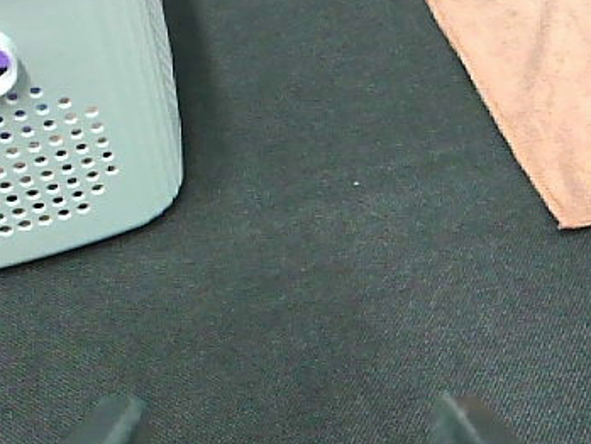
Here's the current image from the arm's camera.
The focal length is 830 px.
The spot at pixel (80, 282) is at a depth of 44.5 centimeters.
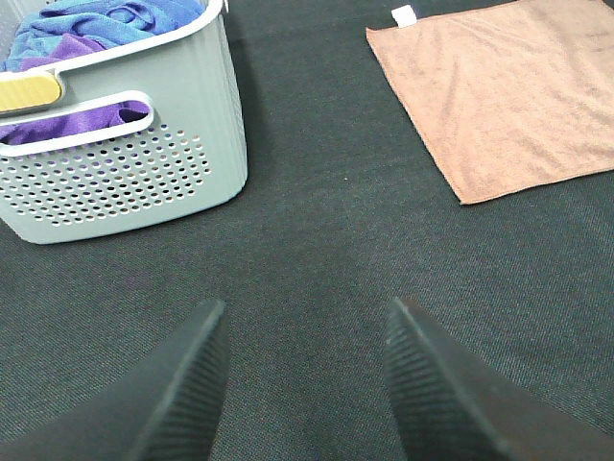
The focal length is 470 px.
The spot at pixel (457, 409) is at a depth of 7.5 centimeters.
